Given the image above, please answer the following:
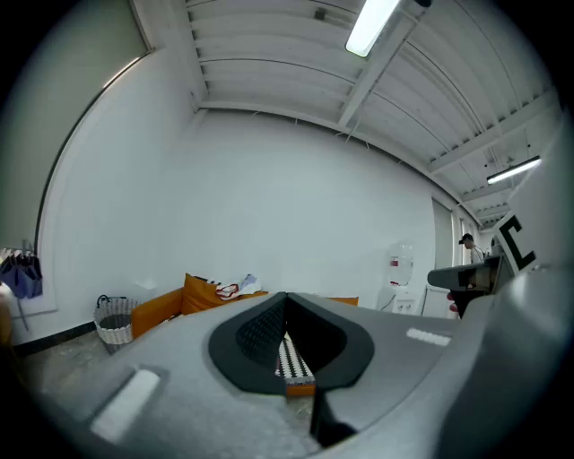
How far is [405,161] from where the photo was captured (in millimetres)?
1679

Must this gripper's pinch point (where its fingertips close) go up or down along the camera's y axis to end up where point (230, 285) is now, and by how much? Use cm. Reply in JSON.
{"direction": "down", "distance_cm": 40.6}

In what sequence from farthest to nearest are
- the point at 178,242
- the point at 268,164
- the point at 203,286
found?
1. the point at 268,164
2. the point at 178,242
3. the point at 203,286

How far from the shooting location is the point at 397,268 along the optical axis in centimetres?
114.8

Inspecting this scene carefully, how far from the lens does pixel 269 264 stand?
1.240 metres

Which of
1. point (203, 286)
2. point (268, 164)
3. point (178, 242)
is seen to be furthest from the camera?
point (268, 164)

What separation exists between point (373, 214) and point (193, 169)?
2.180 m

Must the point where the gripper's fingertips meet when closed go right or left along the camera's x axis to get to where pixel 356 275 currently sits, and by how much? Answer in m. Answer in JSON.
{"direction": "right", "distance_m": 0.755}

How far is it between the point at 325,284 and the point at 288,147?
62.77 inches

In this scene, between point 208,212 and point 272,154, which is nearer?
point 208,212

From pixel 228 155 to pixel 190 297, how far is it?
57.90 inches

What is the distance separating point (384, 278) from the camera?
136.0cm

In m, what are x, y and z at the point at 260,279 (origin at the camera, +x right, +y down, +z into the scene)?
(-0.239, 0.485, 1.206)

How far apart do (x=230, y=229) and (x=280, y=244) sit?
19.90 inches

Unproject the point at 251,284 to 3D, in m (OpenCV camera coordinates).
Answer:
(-0.281, 0.467, 1.036)

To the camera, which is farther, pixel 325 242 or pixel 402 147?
pixel 402 147

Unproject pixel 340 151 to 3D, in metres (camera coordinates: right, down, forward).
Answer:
(0.718, -1.015, 1.590)

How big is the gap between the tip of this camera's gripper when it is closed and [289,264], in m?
1.193

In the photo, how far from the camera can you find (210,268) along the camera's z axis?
116.1cm

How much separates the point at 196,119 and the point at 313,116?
1.543 meters

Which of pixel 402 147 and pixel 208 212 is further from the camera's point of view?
pixel 402 147

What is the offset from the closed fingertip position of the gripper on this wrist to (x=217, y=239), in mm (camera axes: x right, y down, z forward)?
(-665, 66, 1104)

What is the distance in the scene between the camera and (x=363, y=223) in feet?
4.739

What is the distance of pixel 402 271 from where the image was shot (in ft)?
3.704

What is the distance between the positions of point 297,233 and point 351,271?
28.10 inches

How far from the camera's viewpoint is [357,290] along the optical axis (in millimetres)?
1302

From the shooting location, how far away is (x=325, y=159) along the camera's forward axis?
152.7 centimetres
